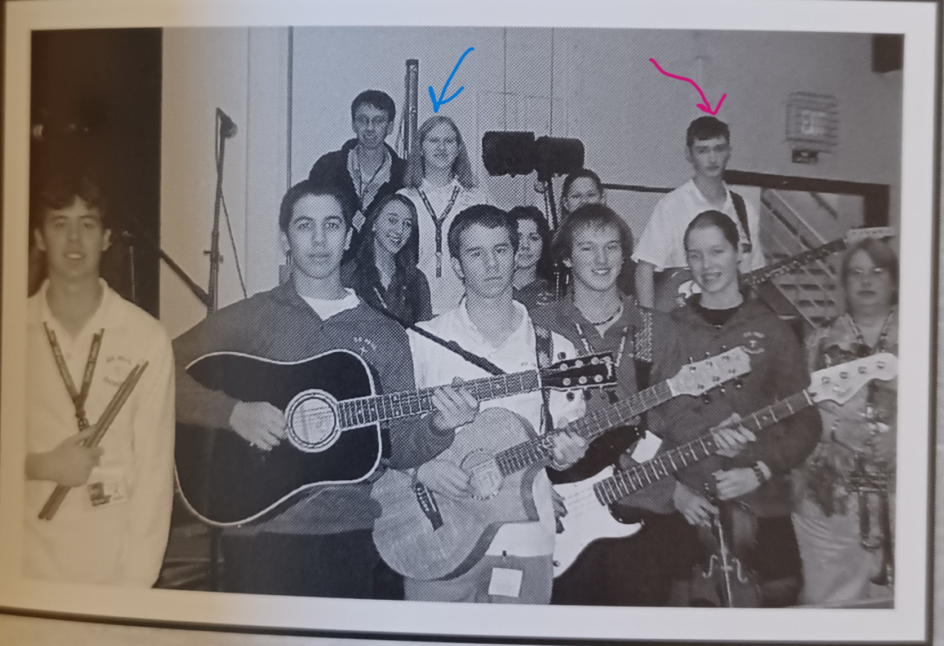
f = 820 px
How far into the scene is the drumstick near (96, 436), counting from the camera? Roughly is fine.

1.69 meters

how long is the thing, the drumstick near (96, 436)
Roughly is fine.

0.40 meters

